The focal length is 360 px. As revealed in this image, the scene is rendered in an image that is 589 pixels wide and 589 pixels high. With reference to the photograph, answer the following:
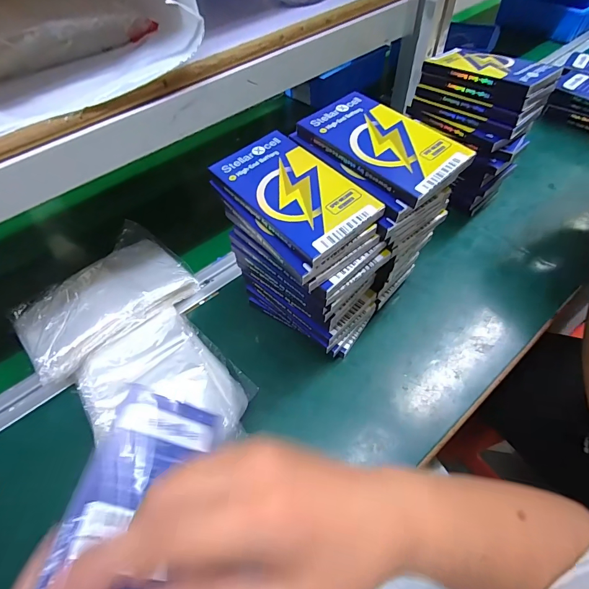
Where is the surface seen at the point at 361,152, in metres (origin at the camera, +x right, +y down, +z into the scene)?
(0.056, -0.118, 0.297)

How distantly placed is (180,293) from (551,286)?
0.444 metres

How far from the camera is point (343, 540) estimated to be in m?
0.147

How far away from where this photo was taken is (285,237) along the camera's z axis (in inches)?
10.75

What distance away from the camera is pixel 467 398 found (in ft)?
1.189

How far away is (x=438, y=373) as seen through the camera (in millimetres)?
382

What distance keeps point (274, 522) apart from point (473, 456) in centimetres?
88.5

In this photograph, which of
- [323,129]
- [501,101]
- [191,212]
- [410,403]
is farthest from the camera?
[191,212]

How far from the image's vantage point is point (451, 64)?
431 mm

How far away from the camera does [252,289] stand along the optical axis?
42.0 cm

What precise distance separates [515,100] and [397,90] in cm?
16.3

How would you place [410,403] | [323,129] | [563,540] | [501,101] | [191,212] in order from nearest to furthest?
[563,540] < [323,129] < [410,403] < [501,101] < [191,212]

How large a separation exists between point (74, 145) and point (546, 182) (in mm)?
616

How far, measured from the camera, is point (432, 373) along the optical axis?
0.383m

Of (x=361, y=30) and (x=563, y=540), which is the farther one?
(x=361, y=30)

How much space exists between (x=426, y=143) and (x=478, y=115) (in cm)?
18.8

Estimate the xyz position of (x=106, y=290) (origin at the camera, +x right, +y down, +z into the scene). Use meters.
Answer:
(-0.216, -0.005, 0.412)

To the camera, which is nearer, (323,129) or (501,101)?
(323,129)

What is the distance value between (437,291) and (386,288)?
0.074m

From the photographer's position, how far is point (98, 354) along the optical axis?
386mm

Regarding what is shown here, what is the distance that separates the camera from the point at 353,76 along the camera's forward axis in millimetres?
676

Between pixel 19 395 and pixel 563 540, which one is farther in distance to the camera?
pixel 19 395

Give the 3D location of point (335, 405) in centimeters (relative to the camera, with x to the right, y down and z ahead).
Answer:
(4.2, 11.3, 36.6)
